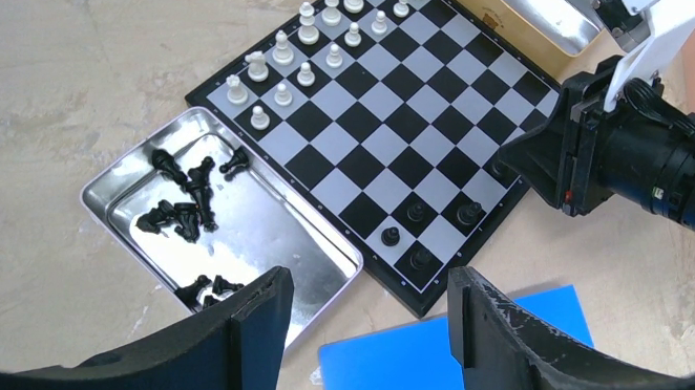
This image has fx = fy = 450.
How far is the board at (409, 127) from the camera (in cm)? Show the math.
Physical size ≈ 28.1 cm
Edge pixels: (293, 17), (504, 216)
Apparent size = √((504 - 293)² + (216 - 17)²) = 290 px
Distance from the camera = focal length × physical size / apparent size = 450 × 28.1 / 290 = 43.6 cm
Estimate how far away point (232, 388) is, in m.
0.091
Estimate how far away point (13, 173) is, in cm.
36.6
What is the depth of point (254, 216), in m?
0.385
